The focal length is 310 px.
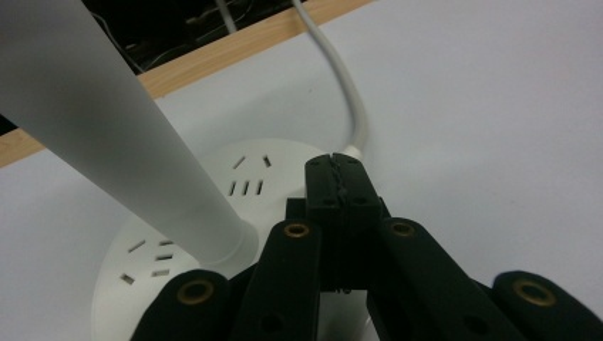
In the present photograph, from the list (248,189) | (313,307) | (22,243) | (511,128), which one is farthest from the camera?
(22,243)

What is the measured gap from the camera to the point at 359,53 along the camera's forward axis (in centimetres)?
22.9

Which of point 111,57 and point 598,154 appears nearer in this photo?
point 111,57

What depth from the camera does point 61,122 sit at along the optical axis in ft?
0.184

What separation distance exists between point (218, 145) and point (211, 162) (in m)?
0.056

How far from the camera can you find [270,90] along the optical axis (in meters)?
0.226

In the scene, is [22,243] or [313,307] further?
[22,243]

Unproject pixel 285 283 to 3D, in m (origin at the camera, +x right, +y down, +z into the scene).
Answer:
(-0.003, 0.020, 0.055)

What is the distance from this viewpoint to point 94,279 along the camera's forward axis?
0.164 metres

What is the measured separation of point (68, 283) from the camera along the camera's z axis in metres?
0.167

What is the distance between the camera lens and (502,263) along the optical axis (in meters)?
0.122

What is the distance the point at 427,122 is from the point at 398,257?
0.430 feet

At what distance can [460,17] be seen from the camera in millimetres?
225

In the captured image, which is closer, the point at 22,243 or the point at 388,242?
the point at 388,242

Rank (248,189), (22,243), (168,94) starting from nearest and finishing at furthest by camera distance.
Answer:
(248,189)
(22,243)
(168,94)

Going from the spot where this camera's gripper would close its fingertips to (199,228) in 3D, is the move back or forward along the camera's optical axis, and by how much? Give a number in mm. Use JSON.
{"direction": "back", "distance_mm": 22}

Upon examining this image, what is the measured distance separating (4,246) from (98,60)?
21.8 centimetres

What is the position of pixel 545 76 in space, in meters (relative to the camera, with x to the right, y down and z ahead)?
(0.139, -0.054, 0.174)

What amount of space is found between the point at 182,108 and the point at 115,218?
95mm

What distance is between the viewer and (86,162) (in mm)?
64

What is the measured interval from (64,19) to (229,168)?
9.8 cm

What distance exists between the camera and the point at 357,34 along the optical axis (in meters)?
0.244

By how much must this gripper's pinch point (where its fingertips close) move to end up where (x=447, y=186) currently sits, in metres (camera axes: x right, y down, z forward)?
(0.060, 0.000, 0.034)

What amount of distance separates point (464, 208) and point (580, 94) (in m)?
0.096

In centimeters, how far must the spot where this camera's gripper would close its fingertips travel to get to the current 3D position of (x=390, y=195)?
5.2

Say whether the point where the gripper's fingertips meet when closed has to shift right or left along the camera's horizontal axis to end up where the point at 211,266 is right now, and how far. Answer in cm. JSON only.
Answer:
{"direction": "left", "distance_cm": 3.7}

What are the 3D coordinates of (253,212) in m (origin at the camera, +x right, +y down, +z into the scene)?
(-0.020, 0.017, 0.126)
